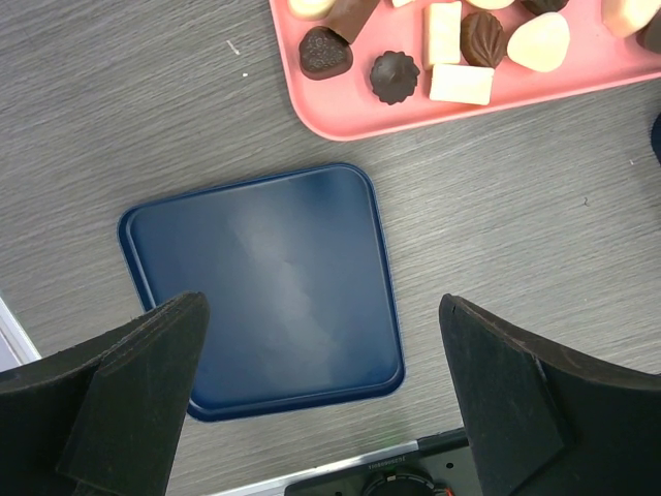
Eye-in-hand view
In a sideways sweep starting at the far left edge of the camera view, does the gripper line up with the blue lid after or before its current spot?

before

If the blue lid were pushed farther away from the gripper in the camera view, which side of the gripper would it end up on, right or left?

left

